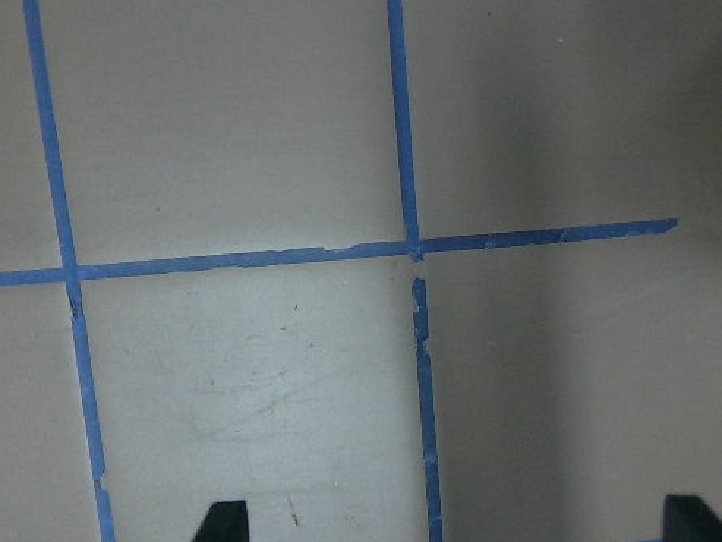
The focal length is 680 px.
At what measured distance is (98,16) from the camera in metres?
0.46

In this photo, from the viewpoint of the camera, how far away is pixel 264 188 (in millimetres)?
472

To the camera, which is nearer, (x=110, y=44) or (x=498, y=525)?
(x=110, y=44)

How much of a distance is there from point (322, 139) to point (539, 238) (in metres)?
0.17

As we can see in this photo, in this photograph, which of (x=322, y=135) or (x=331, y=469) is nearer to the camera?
(x=322, y=135)

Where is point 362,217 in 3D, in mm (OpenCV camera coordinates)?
(1, -37, 472)

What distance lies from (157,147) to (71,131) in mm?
59

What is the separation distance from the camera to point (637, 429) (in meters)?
0.49

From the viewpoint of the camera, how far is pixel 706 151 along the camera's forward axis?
0.46 m

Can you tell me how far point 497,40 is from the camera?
0.45 meters

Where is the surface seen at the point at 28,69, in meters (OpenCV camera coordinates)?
(-0.222, -0.135, 0.467)

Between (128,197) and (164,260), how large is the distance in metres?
0.05

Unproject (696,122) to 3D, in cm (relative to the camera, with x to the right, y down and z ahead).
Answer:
(23.0, -10.2, 45.5)

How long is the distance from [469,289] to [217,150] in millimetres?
199

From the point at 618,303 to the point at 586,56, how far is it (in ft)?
0.57

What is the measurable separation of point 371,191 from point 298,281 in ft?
0.27

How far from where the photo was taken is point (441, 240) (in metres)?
0.47

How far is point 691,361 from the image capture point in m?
0.48

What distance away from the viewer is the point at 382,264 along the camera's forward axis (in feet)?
1.56

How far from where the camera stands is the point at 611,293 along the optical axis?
18.62 inches

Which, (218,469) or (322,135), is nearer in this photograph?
(322,135)
